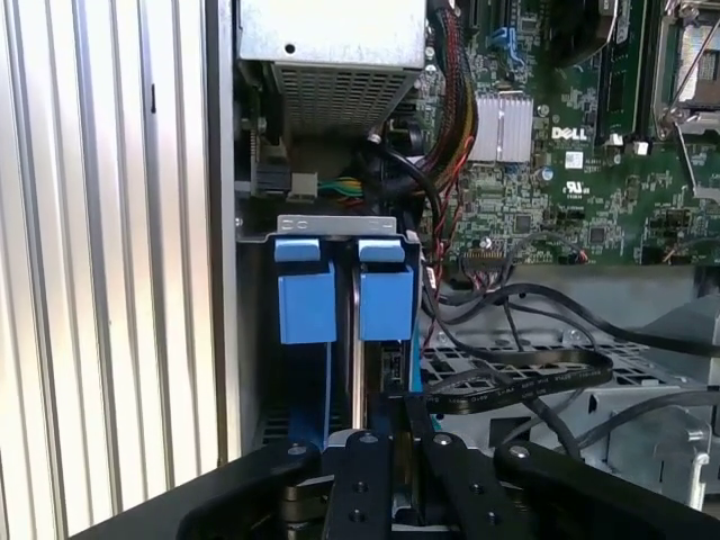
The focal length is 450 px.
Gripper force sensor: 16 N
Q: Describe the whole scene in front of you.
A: I'm looking into an open desktop computer case, with a green motherboard, a metal box with a vented side and several loose cables. Two blue plastic tabs sit in a drive bay near the middle, and my black gripper reaches in from the bottom. A ridged, pale metallic surface runs down the left side.
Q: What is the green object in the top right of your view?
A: It is a computer circuit board.
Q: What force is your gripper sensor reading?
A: My gripper force sensor reads 16 N.
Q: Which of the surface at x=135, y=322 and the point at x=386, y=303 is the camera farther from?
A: surface at x=135, y=322
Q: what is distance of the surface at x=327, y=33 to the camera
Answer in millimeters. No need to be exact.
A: 146
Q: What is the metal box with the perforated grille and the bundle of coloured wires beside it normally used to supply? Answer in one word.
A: Power
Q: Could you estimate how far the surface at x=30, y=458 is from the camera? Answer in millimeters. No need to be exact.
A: 307
